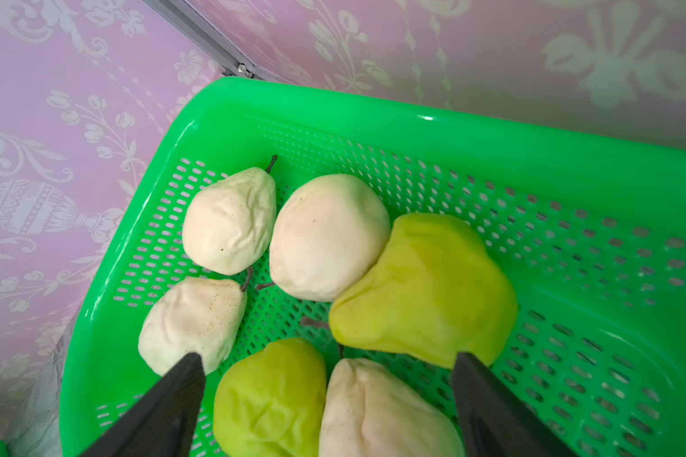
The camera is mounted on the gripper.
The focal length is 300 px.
### If the green fruit at pixel (430, 306) is the target, is a rightward correction in the camera view the wrong move?
A. yes
B. no
B.

### If someone looks at a mirrored copy of this photo, which side, right or left, should they search for the green basket at pixel (616, 228)?
A. left
B. right
A.

